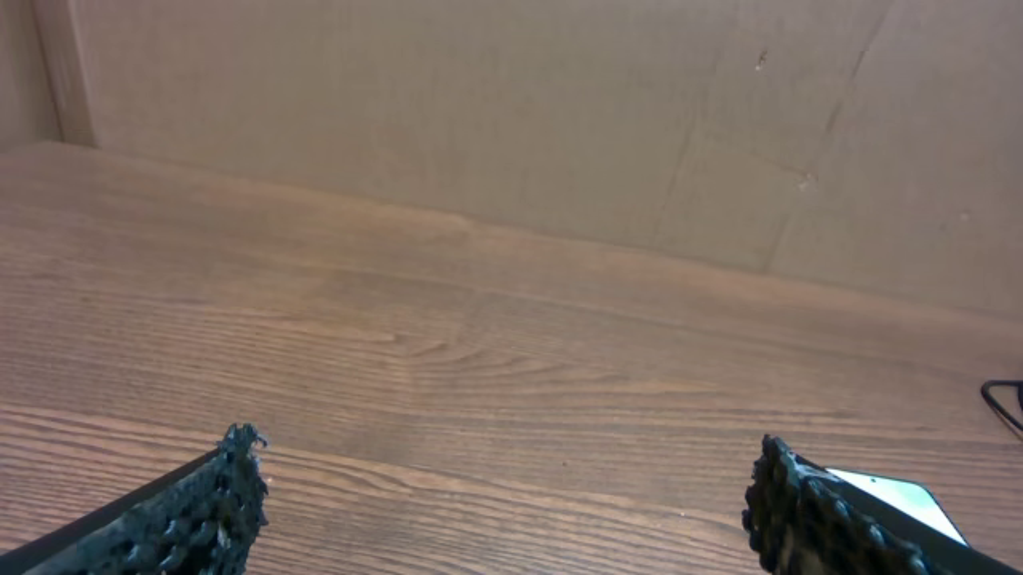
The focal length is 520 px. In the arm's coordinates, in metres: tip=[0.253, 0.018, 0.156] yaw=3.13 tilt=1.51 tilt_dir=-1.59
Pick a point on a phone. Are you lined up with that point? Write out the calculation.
Phone: at (907, 495)
Spot straight below the gripper: below the image
Error right in the image ≈ 0.295 m
Error up in the image ≈ 0.161 m
Image right, in the arm's axes = (cos(yaw), sin(yaw)) = (cos(3.13), sin(3.13)) = (-1.000, 0.012)
Image up, in the arm's axes = (-sin(yaw), cos(yaw)) = (-0.012, -1.000)
Move = error right × image right + error up × image up = 0.295 × (-1.000, 0.012) + 0.161 × (-0.012, -1.000) = (-0.297, -0.157) m
Target = tip + move = (0.253, 0.018) + (-0.297, -0.157) = (-0.044, -0.139) m
Distance to move = √((-0.297)² + (-0.157)²) = 0.336 m
Lined up (within 0.02 m)? 0.336 ≥ 0.02, so no
